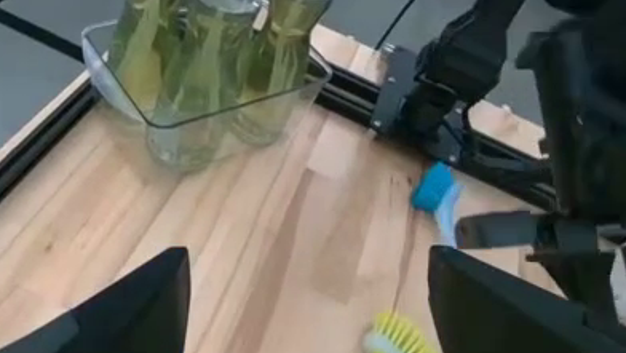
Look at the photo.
- more remote of the spot at pixel <380, 170> and the spot at pixel <451, 7>: The spot at pixel <451, 7>
- range to the spot at pixel <395, 39>: 101 inches
- farther from lens, the spot at pixel <286, 333> or the spot at pixel <372, 152>: The spot at pixel <372, 152>
- lens-to-spot at pixel <93, 182> distance: 20 inches
- line length the spot at pixel <96, 182> to the spot at pixel <286, 333>: 9 inches
- viewer distance to the spot at pixel <96, 182>: 20 inches
